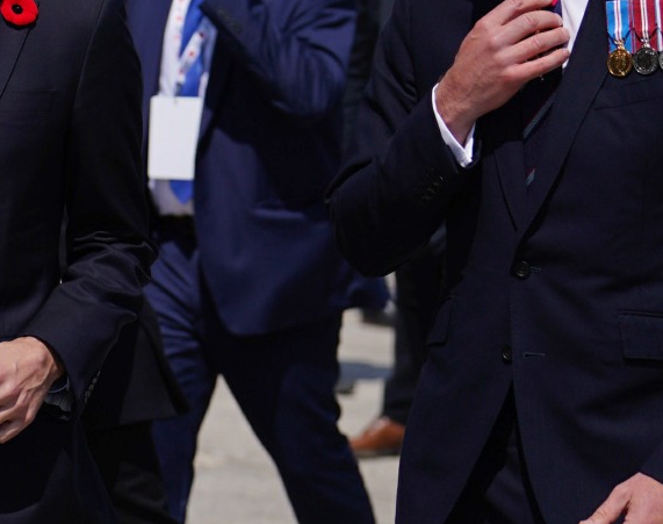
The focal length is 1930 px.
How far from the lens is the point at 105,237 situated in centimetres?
333

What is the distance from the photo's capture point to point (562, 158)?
9.84 ft

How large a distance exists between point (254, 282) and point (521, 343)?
201cm

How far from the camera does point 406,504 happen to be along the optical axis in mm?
3201

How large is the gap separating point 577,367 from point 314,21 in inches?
96.7

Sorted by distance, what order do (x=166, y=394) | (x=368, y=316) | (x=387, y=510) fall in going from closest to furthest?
(x=166, y=394), (x=387, y=510), (x=368, y=316)

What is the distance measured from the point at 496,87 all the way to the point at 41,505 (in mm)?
1023

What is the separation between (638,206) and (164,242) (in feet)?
7.97

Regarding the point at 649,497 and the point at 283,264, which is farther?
the point at 283,264

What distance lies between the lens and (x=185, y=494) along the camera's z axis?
205 inches

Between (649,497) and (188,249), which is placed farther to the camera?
(188,249)

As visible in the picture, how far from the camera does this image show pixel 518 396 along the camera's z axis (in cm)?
306

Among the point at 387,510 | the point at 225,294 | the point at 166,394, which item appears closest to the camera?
the point at 166,394

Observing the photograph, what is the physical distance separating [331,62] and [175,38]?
0.46 meters

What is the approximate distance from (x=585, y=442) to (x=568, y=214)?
35 centimetres

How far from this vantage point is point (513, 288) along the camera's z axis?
307 centimetres

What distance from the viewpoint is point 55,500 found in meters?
3.23

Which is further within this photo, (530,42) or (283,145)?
(283,145)

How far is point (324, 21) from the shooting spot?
533 cm

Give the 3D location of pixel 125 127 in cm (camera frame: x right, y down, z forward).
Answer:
(-35, -23, 329)

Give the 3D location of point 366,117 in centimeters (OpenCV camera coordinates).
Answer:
(6, -25, 337)

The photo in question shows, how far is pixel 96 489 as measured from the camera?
3.42 meters

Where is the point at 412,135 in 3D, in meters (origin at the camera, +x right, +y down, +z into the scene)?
(0.13, -0.20, 3.09)
